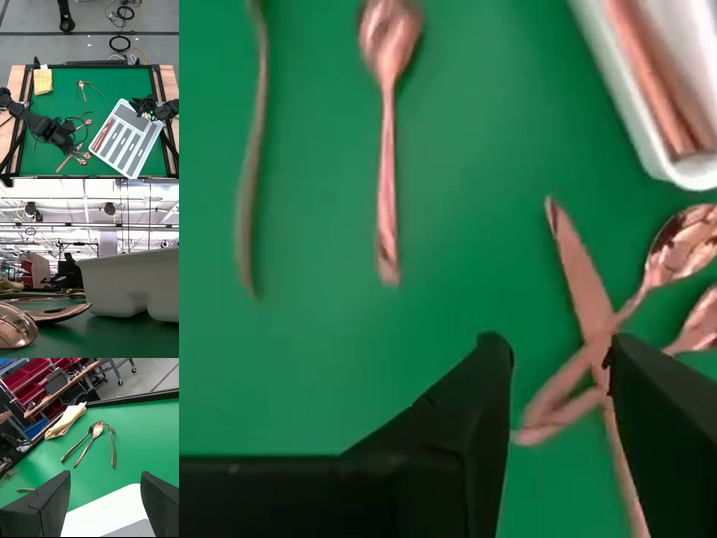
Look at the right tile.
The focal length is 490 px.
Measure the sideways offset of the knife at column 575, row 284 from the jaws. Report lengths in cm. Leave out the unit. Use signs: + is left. -2.6
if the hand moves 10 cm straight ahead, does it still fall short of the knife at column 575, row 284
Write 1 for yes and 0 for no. 1
